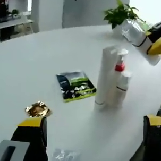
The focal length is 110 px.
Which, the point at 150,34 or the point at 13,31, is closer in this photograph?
the point at 150,34

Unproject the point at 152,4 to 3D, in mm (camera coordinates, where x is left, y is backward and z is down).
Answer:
(-1438, -1539, -1519)

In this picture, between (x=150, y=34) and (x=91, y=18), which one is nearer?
(x=150, y=34)

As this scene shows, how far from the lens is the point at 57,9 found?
246.7 cm

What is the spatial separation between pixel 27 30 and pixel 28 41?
7.755 feet

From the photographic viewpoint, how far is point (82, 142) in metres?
0.24

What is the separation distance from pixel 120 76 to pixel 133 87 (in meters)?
0.18

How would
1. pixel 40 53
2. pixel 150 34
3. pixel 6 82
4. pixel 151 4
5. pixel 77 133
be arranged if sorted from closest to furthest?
pixel 150 34 → pixel 77 133 → pixel 6 82 → pixel 40 53 → pixel 151 4

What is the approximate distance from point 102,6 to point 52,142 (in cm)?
294.4

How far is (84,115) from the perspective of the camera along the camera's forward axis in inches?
11.88

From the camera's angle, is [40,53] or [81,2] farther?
[81,2]

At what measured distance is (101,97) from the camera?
27.9 cm

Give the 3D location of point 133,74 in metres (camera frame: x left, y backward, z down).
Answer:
(-0.244, -0.479, -0.026)

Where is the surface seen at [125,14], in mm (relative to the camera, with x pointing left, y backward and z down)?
(-410, -866, -615)

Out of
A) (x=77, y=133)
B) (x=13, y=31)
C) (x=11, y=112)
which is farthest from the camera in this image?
(x=13, y=31)

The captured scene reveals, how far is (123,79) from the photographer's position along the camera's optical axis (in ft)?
0.85

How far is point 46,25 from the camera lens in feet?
8.37

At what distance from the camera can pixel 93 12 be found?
8.428 feet

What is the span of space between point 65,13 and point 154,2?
262.3cm

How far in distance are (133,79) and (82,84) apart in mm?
219

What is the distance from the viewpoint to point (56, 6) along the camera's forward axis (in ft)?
7.83

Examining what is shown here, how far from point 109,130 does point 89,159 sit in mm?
93

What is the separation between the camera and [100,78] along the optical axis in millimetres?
247
